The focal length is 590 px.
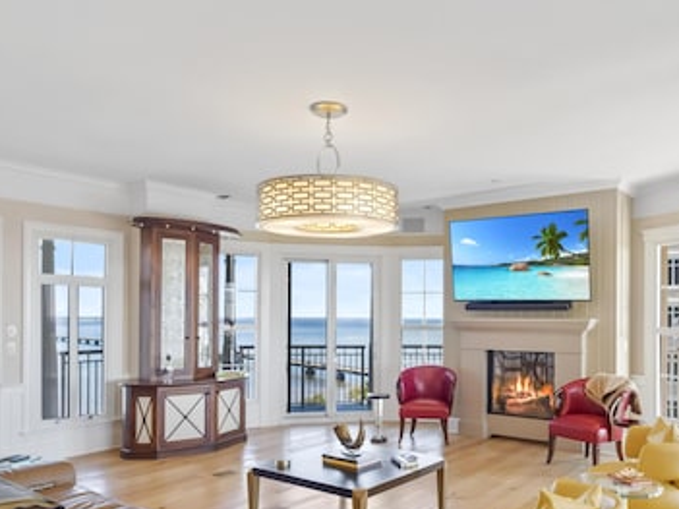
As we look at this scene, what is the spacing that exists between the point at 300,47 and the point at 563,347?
14.1 ft

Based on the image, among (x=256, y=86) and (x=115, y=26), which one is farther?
(x=256, y=86)

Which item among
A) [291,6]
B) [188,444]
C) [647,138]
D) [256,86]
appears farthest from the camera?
[188,444]

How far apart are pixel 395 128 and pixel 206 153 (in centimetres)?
176

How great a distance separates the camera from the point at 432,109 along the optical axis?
13.1ft

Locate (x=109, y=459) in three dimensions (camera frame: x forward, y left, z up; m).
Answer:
(5.74, 2.22, -2.00)

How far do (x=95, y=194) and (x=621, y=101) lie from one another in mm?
4942

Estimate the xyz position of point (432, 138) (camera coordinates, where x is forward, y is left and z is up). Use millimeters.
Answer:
(4625, -727, 876)

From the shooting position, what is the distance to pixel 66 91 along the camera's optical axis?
3.87 m

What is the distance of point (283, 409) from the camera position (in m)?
7.49

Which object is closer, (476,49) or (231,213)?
(476,49)

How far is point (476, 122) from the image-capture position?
4.24 m

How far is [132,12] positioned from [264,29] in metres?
0.58

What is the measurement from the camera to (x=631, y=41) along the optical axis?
2.94 meters

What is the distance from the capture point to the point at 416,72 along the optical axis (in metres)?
3.40

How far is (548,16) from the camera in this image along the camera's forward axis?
8.97ft

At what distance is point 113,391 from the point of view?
6204 millimetres

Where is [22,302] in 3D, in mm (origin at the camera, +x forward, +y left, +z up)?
(5691, 2912, -472)

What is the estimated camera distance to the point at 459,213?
22.6ft

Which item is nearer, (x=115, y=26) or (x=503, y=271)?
(x=115, y=26)

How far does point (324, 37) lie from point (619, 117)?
88.1 inches

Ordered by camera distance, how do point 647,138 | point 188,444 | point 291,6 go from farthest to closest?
point 188,444 > point 647,138 > point 291,6

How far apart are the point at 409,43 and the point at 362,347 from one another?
5253 mm
